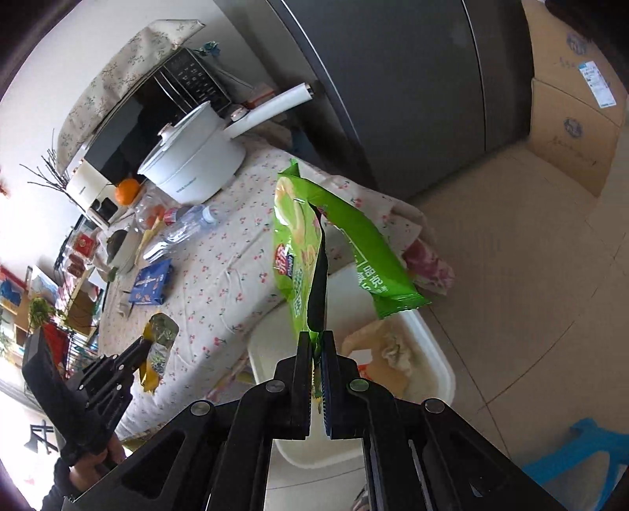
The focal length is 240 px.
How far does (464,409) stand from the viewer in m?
0.362

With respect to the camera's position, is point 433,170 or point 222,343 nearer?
point 222,343

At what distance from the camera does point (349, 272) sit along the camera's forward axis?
0.321 meters

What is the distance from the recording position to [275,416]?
0.070m

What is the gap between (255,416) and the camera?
0.208ft

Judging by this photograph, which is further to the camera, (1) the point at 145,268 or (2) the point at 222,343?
(1) the point at 145,268

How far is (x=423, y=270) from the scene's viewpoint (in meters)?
0.396

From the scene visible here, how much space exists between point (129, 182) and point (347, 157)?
60.9 cm

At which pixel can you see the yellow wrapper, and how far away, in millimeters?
[157,354], 211 millimeters

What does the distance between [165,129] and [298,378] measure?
0.582 metres

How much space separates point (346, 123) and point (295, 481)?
804 mm

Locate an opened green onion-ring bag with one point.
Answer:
[299, 244]

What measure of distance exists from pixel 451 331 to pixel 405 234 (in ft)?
0.859

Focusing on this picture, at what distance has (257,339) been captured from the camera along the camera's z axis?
0.334m

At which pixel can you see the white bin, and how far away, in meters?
[433,354], 0.226 meters

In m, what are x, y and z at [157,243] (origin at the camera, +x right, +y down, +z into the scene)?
(-0.335, -0.069, 0.430)

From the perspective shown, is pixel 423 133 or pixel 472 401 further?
pixel 423 133

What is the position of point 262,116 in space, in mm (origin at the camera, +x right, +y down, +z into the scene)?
(-109, -323, 402)

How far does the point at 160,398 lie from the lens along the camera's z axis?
312 millimetres

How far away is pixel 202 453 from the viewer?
5.0cm
